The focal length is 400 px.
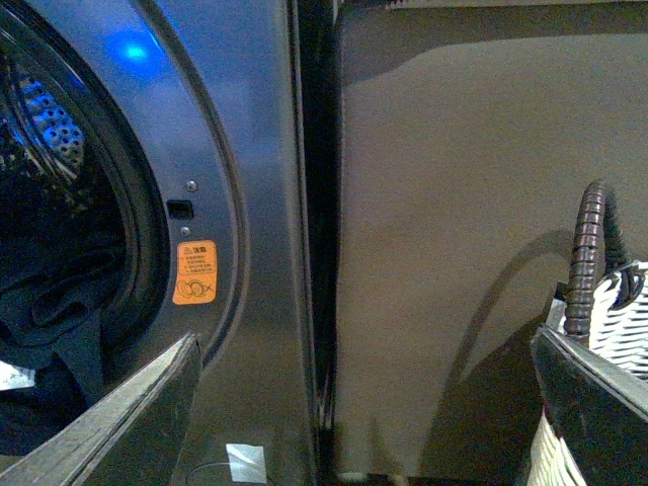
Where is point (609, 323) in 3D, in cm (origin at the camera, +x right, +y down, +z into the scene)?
(21.1, 5.6, 29.6)

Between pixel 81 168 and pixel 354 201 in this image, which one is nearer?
pixel 354 201

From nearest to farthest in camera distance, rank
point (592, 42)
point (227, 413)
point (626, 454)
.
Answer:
point (626, 454)
point (592, 42)
point (227, 413)

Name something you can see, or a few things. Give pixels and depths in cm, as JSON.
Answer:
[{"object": "woven white-and-grey basket", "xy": [608, 315], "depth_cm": 29.2}, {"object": "plain brown cabinet", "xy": [456, 203], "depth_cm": 29.6}]

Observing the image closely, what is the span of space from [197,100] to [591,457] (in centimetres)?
25.6

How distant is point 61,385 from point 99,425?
0.401 m

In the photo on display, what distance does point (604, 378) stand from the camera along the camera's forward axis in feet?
0.254

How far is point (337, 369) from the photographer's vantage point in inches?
15.88

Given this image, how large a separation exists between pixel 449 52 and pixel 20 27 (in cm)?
25.8

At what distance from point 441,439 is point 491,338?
149 millimetres

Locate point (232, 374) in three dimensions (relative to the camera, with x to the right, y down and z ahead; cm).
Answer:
(-8.7, 11.9, 37.8)

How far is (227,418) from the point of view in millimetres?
411

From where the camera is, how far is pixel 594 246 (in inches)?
7.62

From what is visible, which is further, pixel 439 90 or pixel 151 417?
pixel 439 90

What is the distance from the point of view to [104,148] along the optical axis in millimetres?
278

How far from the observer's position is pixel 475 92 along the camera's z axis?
257mm

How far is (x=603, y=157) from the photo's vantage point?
27.1 cm

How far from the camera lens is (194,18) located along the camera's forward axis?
225 mm
